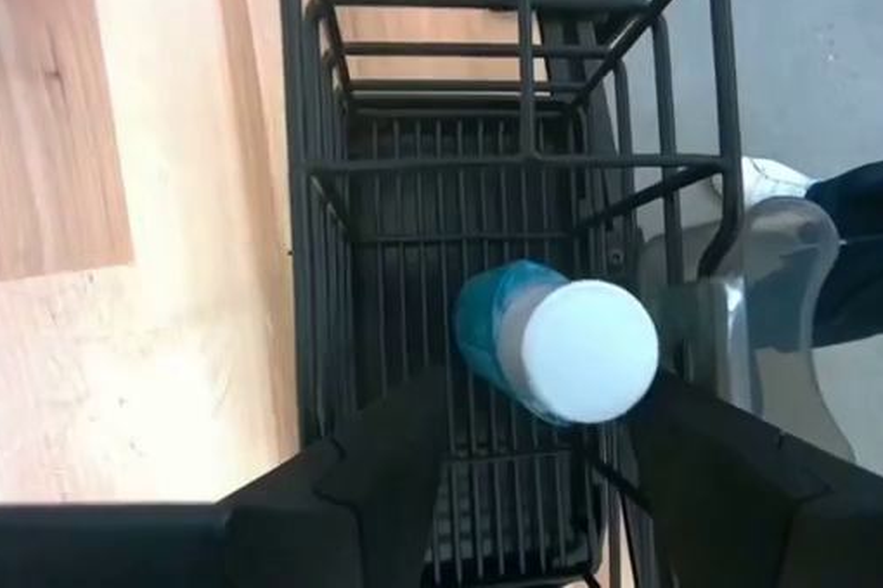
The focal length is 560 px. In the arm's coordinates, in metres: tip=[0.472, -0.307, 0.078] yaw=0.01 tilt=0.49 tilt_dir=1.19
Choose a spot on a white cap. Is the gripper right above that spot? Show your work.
White cap: at (582, 370)
Going straight down, the gripper lands at: (543, 379)
Error right in the picture: about -0.002 m
Error up in the picture: about 0.003 m
Picture right, in the arm's axes = (cos(yaw), sin(yaw)) = (cos(0.01), sin(0.01)) = (1.000, 0.010)
Picture up, in the arm's axes = (-sin(yaw), cos(yaw)) = (-0.010, 1.000)
Move = error right * picture right + error up * picture up = -0.002 * (1.000, 0.010) + 0.003 * (-0.010, 1.000) = (-0.002, 0.003) m
New position = tip + move = (0.472, -0.307) + (-0.002, 0.003) = (0.470, -0.304) m
Length of the move = sqrt((-0.002)^2 + 0.003^2) = 0.004 m
Lined up (within 0.02 m)? 0.004 < 0.02, so yes
